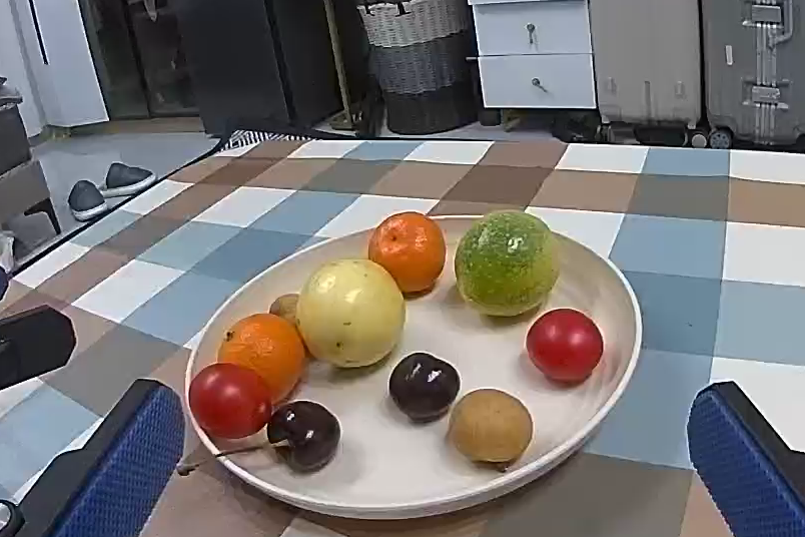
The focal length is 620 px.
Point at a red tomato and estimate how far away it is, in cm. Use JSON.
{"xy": [566, 340], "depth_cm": 27.7}
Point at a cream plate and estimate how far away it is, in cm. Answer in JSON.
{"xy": [393, 467], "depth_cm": 25.7}
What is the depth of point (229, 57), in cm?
249.5
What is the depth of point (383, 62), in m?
2.25
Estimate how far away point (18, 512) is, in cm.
6.4
